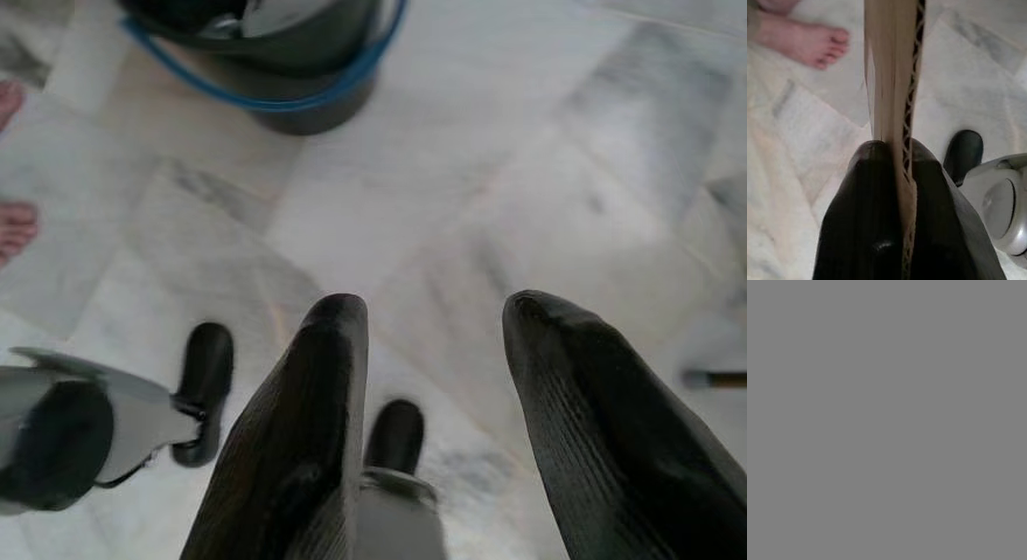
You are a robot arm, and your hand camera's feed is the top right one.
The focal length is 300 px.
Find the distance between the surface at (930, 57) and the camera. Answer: 62.3 cm
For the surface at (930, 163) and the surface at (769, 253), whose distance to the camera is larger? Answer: The surface at (769, 253)
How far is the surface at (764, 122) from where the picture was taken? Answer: 67.7 cm
